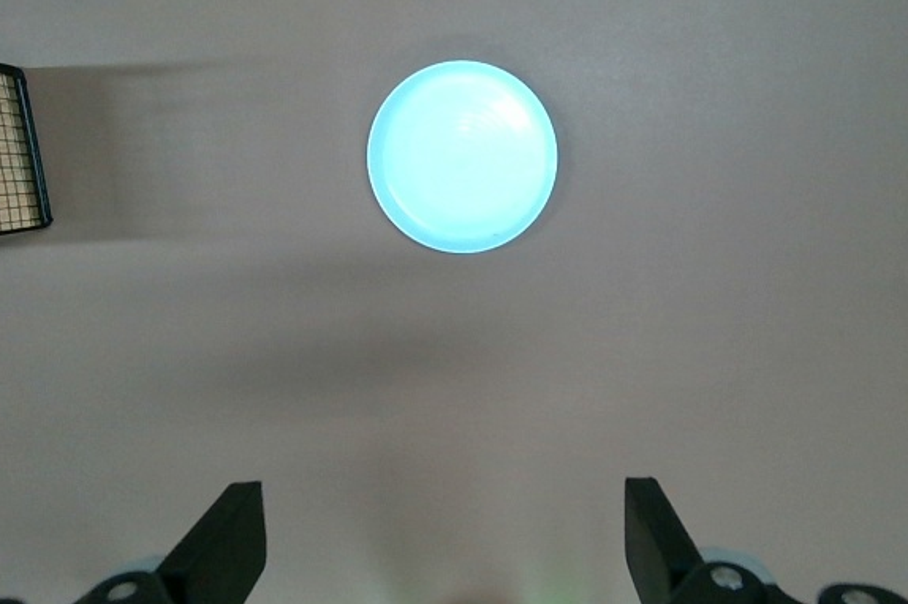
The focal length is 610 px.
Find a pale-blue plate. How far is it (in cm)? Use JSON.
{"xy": [464, 158], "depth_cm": 61.0}
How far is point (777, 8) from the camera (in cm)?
58.5
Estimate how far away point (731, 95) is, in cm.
60.0
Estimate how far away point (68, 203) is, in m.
0.625
